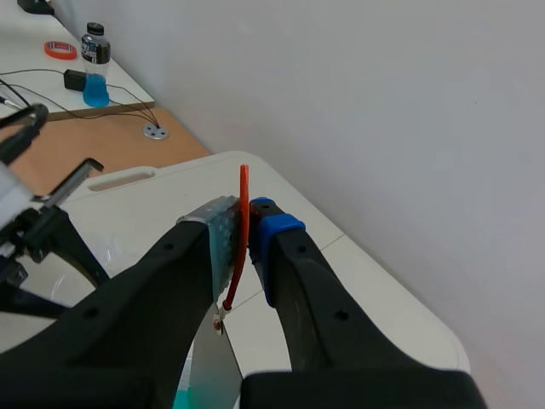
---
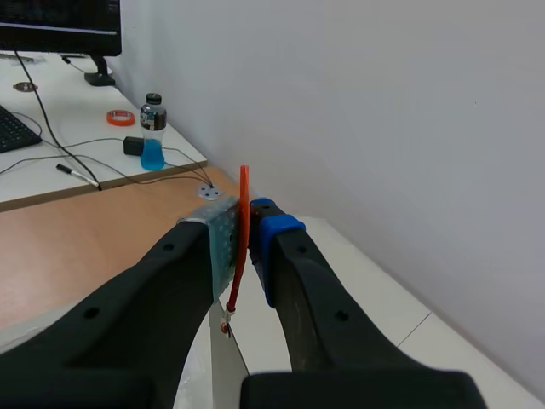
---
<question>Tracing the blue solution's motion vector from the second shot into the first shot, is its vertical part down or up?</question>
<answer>Up</answer>
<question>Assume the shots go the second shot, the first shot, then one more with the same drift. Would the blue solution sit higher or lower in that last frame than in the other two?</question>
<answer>Higher</answer>
